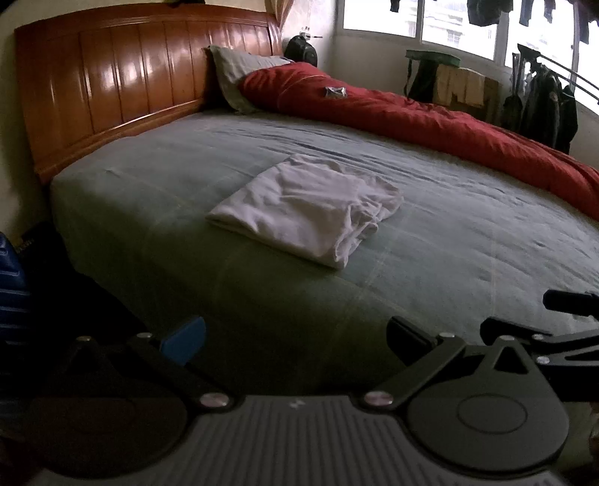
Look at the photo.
Estimate how far from the lens point (441,93) is.
(A) 144.8 centimetres
(B) 632.1 centimetres
(C) 302.5 centimetres
(D) 69.3 centimetres
Answer: A
Would you say point (172,249) sits under 20 centimetres away from the camera?
(A) No
(B) Yes
Answer: A
What's the depth of point (146,36) in this frame?
(A) 137.3 centimetres
(B) 29.9 centimetres
(C) 64.1 centimetres
Answer: C
How far away from the viewer does point (142,195) sit?
(A) 53.2 centimetres
(B) 80.4 centimetres
(C) 35.2 centimetres
(D) 121.5 centimetres
Answer: C
For point (210,85) and point (292,123), whose distance to the camera is larger?
(A) point (292,123)
(B) point (210,85)
Answer: B
How far off is point (441,93) from point (210,85)?
(A) 143.2 centimetres
(B) 78.6 centimetres
Answer: A
Could you estimate how far point (475,131) is from the camera?
(A) 265.6 centimetres
(B) 133.5 centimetres
(C) 67.1 centimetres
Answer: C
